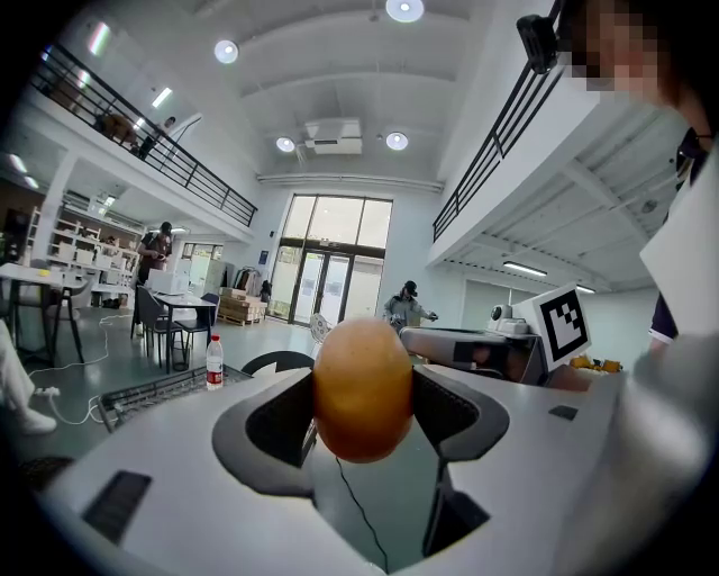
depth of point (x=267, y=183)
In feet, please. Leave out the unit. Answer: 15.9
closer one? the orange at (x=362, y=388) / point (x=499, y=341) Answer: orange at (x=362, y=388)
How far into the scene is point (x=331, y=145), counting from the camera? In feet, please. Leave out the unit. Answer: 12.1
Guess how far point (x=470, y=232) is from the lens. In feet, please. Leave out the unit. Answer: 7.5
